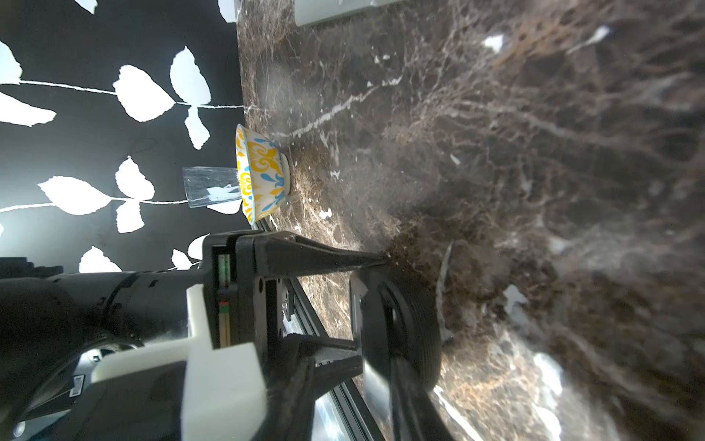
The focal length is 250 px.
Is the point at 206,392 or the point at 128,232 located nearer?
the point at 206,392

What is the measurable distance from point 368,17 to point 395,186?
96mm

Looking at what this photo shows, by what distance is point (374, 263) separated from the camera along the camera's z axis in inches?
6.28

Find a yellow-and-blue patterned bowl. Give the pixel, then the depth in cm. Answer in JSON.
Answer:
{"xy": [261, 175], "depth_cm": 28.4}

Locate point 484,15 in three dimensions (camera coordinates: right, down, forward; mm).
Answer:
(50, -73, 92)

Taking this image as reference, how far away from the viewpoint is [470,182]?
10.6cm

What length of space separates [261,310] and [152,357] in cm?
6.3

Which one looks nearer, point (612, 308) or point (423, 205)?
point (612, 308)

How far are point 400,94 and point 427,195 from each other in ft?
0.176

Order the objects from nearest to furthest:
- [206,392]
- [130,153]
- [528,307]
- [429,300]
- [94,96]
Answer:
[206,392]
[528,307]
[429,300]
[94,96]
[130,153]

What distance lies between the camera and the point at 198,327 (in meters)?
0.096

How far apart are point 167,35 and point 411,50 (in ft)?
2.025

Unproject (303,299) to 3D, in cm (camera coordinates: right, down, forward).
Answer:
(-6.7, 10.0, 36.4)

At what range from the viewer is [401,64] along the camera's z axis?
13.1 cm

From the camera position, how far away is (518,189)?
3.53 inches

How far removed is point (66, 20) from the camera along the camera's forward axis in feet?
1.430

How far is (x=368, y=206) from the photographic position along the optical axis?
178mm

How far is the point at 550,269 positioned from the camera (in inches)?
3.33
